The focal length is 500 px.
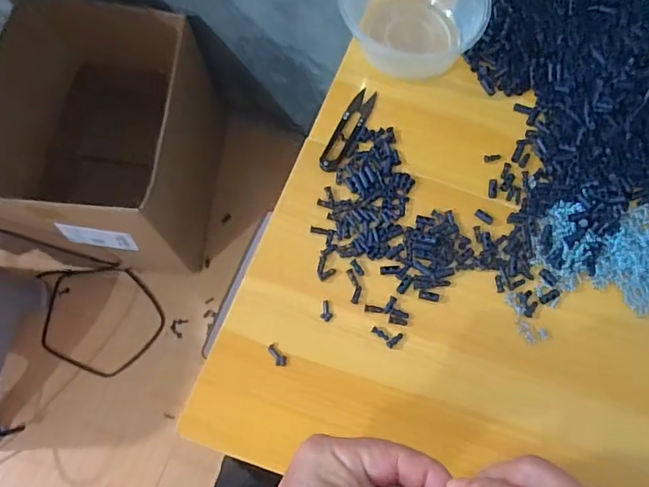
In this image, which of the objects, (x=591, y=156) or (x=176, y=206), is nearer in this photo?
(x=591, y=156)

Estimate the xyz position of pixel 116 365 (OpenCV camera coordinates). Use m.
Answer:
(-0.379, 0.229, 0.954)

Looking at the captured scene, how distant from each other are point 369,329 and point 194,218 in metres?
0.61

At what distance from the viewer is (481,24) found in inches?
18.97

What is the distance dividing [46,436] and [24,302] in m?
0.24

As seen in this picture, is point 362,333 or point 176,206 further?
point 176,206

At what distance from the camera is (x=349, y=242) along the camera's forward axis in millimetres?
461

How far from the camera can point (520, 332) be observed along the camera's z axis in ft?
1.37

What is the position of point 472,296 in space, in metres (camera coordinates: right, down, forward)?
(0.134, 0.048, 0.433)

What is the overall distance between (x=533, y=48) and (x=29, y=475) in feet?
3.36

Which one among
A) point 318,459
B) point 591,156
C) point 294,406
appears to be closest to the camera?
point 318,459

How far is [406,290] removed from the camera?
0.44m

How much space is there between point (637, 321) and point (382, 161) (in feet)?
0.92

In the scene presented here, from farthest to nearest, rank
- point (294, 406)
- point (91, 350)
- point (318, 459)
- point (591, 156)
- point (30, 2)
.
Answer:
point (91, 350) → point (30, 2) → point (591, 156) → point (294, 406) → point (318, 459)

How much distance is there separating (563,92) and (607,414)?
12.33 inches

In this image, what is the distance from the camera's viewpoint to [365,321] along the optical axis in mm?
433

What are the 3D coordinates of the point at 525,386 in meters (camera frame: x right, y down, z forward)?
(0.173, 0.123, 0.401)

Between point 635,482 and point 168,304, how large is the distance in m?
0.82

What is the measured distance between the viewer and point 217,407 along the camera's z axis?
415 mm

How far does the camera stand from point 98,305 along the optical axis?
3.278 ft

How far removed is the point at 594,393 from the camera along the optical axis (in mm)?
395

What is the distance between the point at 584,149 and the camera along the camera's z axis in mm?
465

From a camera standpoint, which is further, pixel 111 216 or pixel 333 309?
pixel 111 216
